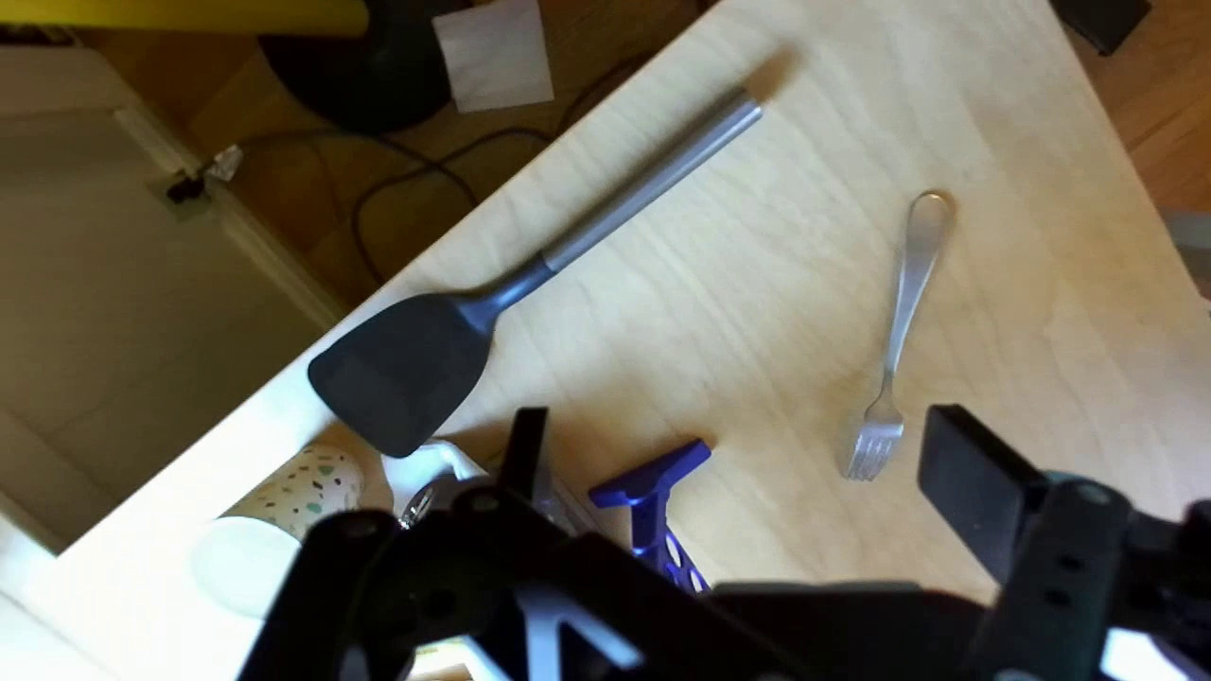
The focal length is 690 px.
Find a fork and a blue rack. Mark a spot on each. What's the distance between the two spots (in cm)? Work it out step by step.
Fork: at (914, 275), depth ≈ 44.7 cm
Blue rack: at (653, 487), depth ≈ 50.0 cm
Difference across the image ≈ 22.1 cm
Depth difference = 50.0 − 44.7 = 5.3 cm
Total distance = √(difference across the image² + depth difference²) = √(22.1² + 5.3²) = 22.7 cm
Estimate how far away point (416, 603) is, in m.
0.111
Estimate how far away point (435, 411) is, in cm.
48.0
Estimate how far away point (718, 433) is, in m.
0.508
